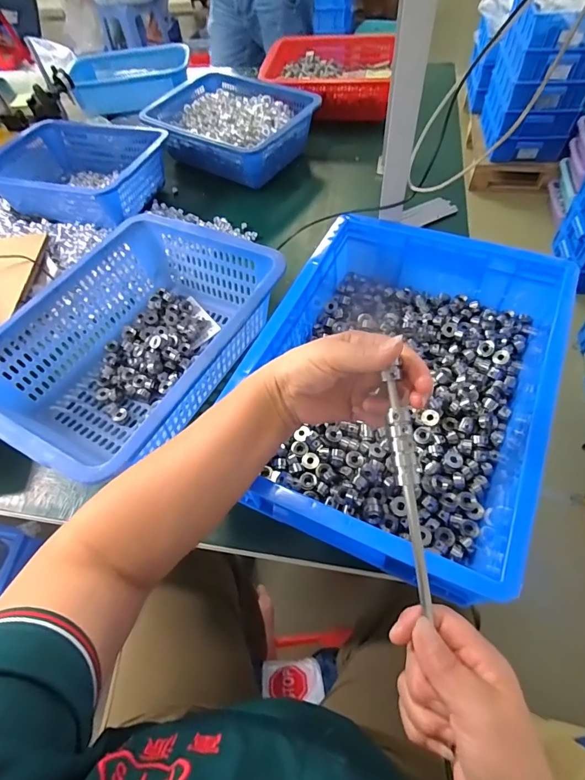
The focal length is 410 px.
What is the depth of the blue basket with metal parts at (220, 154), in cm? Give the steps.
Edge pixels: (157, 100), (302, 152)
Actual span ≈ 31.7 cm
Apparent span = √((302 − 157)² + (152 − 100)²) = 154 px
Distance = focal length × actual span / apparent span = 410 × 31.7 / 154 = 84.4 cm
